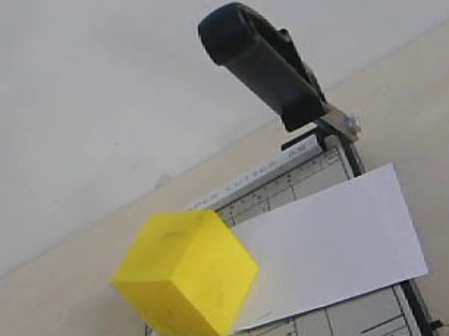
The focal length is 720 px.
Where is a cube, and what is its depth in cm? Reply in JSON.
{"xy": [187, 270], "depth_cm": 44.1}
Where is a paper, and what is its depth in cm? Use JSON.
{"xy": [341, 244], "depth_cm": 45.5}
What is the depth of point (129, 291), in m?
0.471
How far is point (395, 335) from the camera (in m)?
0.381
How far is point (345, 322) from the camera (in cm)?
40.8
